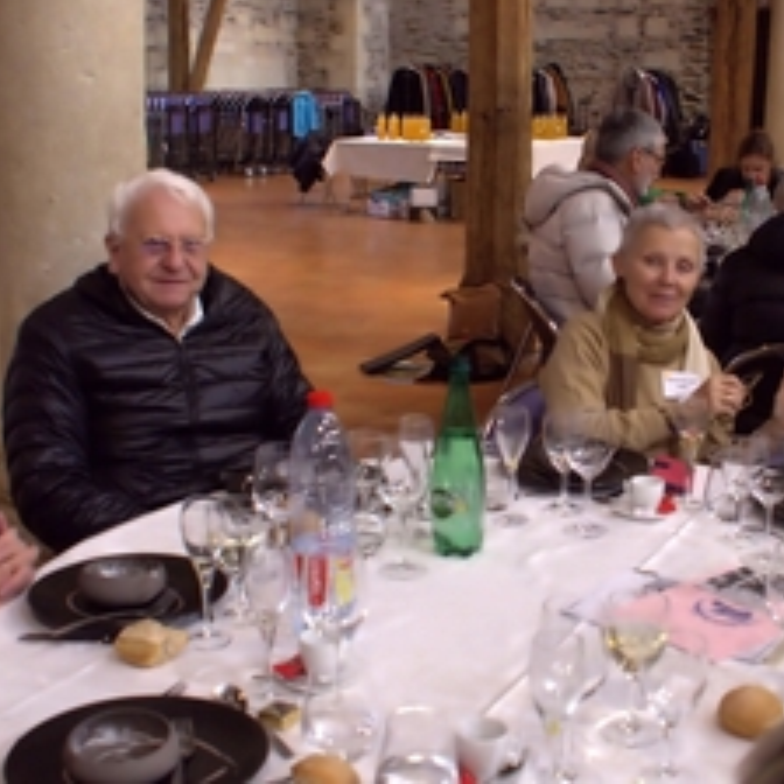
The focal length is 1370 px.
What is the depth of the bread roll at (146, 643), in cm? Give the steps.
Endpoints: (113, 642), (188, 642)
True span ~ 10.1 cm
Span in pixels = 188 - 113 = 75 px
Distance = focal length * true span / span in pixels = 1370 * 10.1 / 75 = 184.5 cm
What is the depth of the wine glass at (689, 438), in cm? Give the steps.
Endpoints: (682, 399), (692, 473)
True span ~ 14.8 cm
Span in pixels = sqrt((692 - 682)**2 + (473 - 399)**2) = 75 px
Distance = focal length * true span / span in pixels = 1370 * 14.8 / 75 = 270.3 cm
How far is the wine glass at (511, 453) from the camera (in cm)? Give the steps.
Endpoints: (516, 403), (507, 522)
True span ~ 21.3 cm
Span in pixels = sqrt((516 - 507)**2 + (522 - 403)**2) = 119 px
Distance = focal length * true span / span in pixels = 1370 * 21.3 / 119 = 245.2 cm
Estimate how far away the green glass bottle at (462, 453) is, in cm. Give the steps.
Endpoints: (460, 350), (460, 557)
True span ~ 34.3 cm
Span in pixels = 557 - 350 = 207 px
Distance = focal length * true span / span in pixels = 1370 * 34.3 / 207 = 227.0 cm
